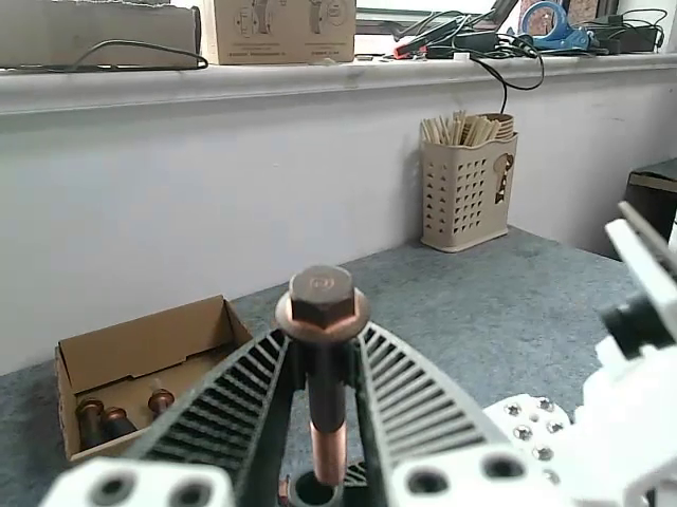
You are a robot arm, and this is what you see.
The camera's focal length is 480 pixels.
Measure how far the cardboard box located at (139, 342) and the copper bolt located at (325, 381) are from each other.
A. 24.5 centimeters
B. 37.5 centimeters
B
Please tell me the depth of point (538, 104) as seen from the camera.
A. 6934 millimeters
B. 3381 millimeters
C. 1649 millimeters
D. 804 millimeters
D
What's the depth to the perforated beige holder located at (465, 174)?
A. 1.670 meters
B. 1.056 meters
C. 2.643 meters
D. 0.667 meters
D
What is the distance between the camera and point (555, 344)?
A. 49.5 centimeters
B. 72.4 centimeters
A
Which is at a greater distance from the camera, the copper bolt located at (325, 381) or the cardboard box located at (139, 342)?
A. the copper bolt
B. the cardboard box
B
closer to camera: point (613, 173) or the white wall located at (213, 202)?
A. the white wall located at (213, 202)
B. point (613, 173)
A
